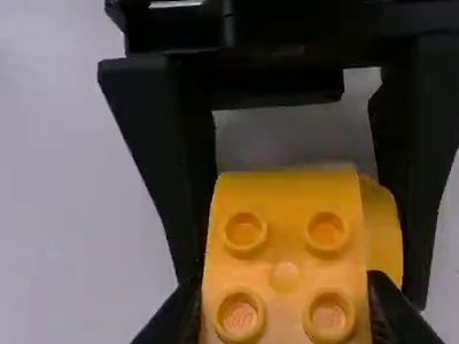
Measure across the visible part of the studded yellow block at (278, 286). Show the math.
True span ~ 3.1 cm
Endpoints: (203, 279), (366, 296)
Span in pixels = sqrt((366 - 203)**2 + (296 - 279)**2) = 164 px
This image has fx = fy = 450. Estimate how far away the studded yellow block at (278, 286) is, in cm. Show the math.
Depth = focal length * true span / span in pixels = 450 * 3.1 / 164 = 8.5 cm
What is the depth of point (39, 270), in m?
0.15
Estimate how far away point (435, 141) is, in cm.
11.9
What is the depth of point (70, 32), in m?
0.22
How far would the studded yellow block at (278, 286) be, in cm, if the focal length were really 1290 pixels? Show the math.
Depth = focal length * true span / span in pixels = 1290 * 3.1 / 164 = 24.4 cm
